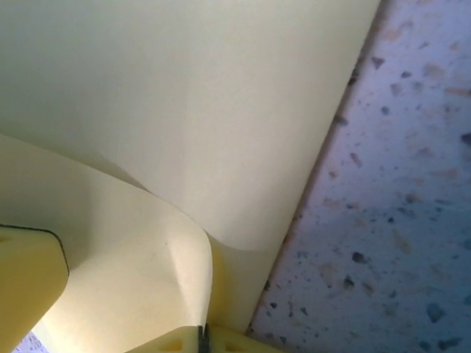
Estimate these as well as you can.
**Question:** Euclidean distance, fingertips → the pale yellow sheet located at [191, 86]? Roughly is fine.
**Answer:** Estimated at 62 millimeters.

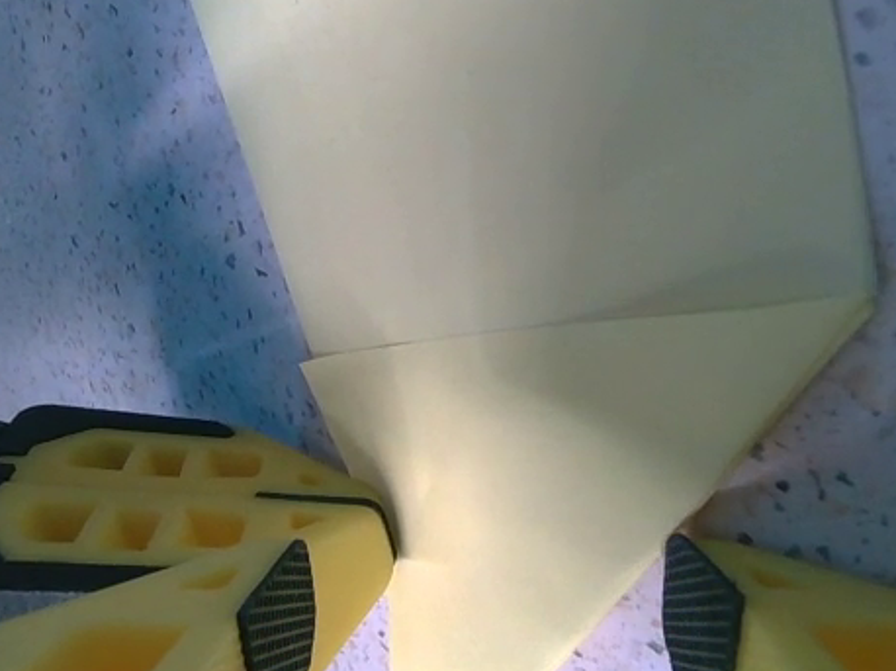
**Question:** Euclidean distance, fingertips → the pale yellow creased paper sheet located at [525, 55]? Roughly is fine.
**Answer:** Estimated at 64 millimeters.

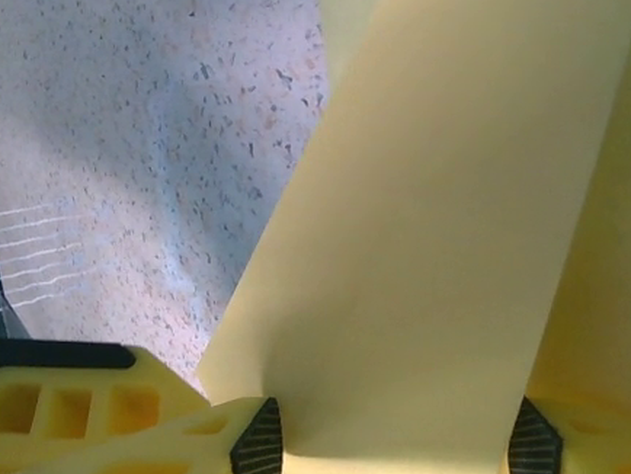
**Question:** Euclidean distance, fingertips → the pale yellow creased paper sheet located at [390, 306]? Roughly is fine.
**Answer:** Estimated at 23 millimeters.

